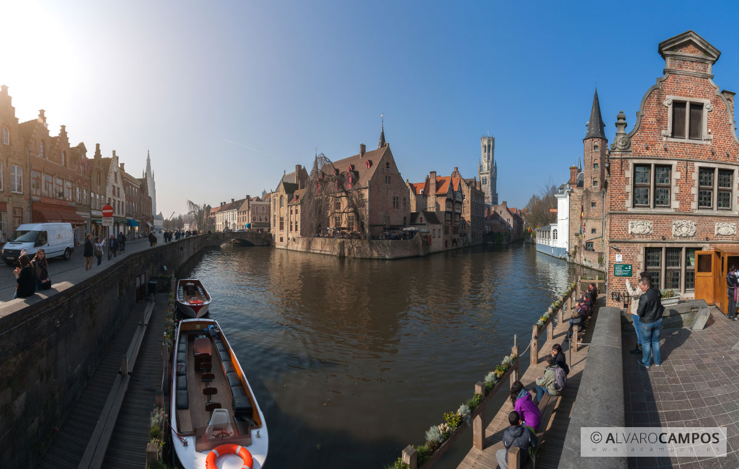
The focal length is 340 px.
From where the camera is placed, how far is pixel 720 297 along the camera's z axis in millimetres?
10844

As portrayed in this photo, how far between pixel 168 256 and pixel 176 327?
68.9ft

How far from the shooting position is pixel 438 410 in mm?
9234

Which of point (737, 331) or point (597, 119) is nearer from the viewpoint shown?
point (737, 331)

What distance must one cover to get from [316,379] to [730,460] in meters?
9.59

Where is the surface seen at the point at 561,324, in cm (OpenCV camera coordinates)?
(818, 382, 1448)

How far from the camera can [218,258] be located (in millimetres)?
48469

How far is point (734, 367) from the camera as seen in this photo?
686cm

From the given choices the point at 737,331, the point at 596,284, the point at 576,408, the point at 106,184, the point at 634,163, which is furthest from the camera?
the point at 106,184

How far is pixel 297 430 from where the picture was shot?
8555mm

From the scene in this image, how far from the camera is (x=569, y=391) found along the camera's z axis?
819cm

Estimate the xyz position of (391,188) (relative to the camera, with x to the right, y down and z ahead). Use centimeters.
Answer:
(352, -739, 5469)

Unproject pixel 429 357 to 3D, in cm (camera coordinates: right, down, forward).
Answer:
(228, 467, 1289)

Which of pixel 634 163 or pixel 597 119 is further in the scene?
pixel 597 119

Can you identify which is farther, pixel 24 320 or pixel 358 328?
pixel 358 328

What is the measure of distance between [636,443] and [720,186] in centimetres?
1241

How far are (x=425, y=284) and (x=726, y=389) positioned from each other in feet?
70.4

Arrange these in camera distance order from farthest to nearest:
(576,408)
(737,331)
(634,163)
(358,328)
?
(358,328)
(634,163)
(737,331)
(576,408)

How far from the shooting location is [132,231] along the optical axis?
1996 inches

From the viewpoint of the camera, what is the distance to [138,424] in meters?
8.45

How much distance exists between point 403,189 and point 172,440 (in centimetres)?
5178

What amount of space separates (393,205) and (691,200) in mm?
43954

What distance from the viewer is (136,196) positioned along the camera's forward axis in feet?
182
